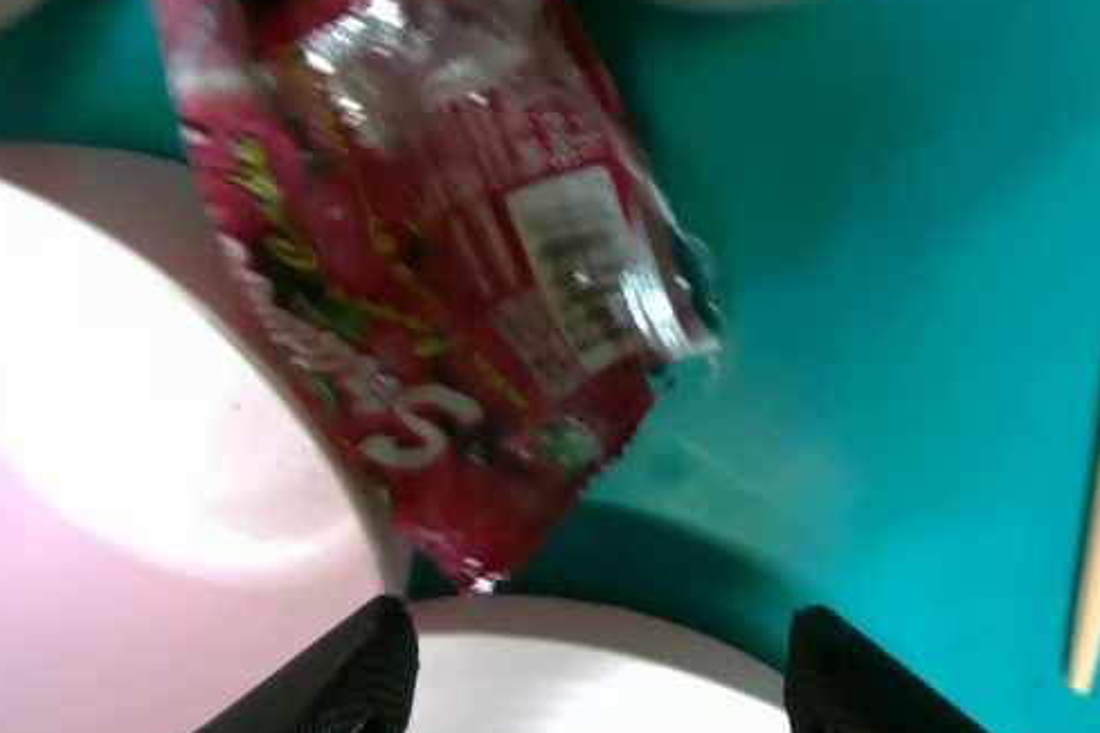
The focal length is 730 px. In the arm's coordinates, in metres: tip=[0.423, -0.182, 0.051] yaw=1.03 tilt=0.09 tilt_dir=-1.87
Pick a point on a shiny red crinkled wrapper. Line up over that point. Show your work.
Shiny red crinkled wrapper: pixel (437, 207)
Where the gripper would land: (621, 428)
Gap right in the image ≈ -0.026 m
Gap up in the image ≈ 0.046 m
Image right, in the arm's axes = (cos(yaw), sin(yaw)) = (cos(1.03), sin(1.03)) = (0.515, 0.857)
Image up, in the arm's axes = (-sin(yaw), cos(yaw)) = (-0.857, 0.515)
Move = gap right * image right + gap up * image up = -0.026 * (0.515, 0.857) + 0.046 * (-0.857, 0.515) = (-0.053, 0.001) m
Target = tip + move = (0.423, -0.182) + (-0.053, 0.001) = (0.370, -0.181) m
Distance to move = sqrt((-0.053)^2 + 0.001^2) = 0.053 m
Lined up already (within 0.02 m)? 0.053 >= 0.02, so no
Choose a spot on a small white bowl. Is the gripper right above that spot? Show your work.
Small white bowl: pixel (133, 540)
Where the gripper would land: (621, 428)
Gap right in the image ≈ -0.110 m
Gap up in the image ≈ -0.037 m
Image right, in the arm's axes = (cos(yaw), sin(yaw)) = (cos(1.03), sin(1.03)) = (0.515, 0.857)
Image up, in the arm's axes = (-sin(yaw), cos(yaw)) = (-0.857, 0.515)
Move = gap right * image right + gap up * image up = -0.110 * (0.515, 0.857) + (-0.037) * (-0.857, 0.515) = (-0.025, -0.113) m
Target = tip + move = (0.423, -0.182) + (-0.025, -0.113) = (0.398, -0.295) m
Distance to move = sqrt((-0.025)^2 + (-0.113)^2) = 0.116 m
Lined up (within 0.02 m)? 0.116 >= 0.02, so no
